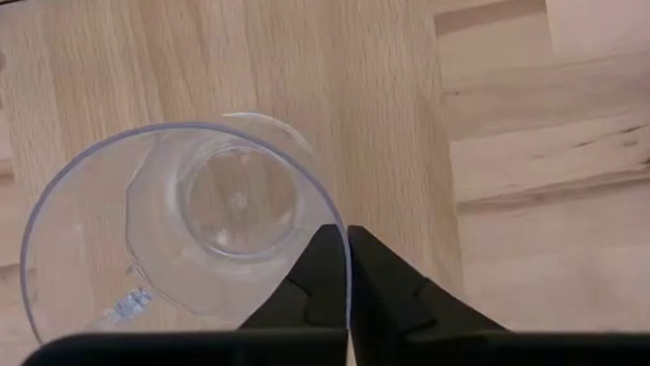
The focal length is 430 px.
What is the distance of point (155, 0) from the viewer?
17.5 cm

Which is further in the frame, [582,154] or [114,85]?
[582,154]

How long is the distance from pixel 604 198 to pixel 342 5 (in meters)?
0.24

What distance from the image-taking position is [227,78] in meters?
0.17

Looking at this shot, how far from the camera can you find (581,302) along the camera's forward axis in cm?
31.1

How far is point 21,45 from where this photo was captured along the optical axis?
0.604 ft

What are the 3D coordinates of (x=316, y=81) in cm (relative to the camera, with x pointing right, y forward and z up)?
(-0.4, 17.2, 4.1)

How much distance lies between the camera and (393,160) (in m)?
0.17

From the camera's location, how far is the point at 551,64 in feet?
0.98

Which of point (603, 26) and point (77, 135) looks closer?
point (77, 135)

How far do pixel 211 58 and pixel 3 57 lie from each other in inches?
3.97

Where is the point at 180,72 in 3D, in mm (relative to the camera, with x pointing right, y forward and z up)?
(-61, 176, 46)

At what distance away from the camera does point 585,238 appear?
30.7 centimetres

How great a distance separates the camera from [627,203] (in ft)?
0.99

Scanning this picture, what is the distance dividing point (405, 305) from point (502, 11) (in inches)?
11.54

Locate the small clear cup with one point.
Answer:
[189, 239]

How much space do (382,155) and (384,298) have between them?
0.11 metres

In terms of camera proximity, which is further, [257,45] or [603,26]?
[603,26]
